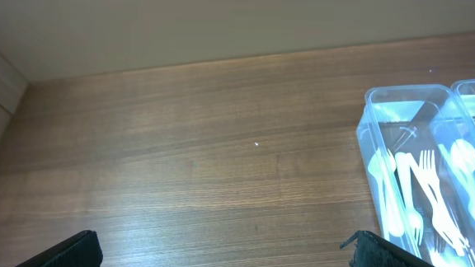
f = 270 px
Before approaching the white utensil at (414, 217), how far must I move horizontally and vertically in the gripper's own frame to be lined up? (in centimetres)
right by 29.3 cm / down by 21.0 cm
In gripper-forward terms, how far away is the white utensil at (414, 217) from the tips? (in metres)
approximately 0.258 m
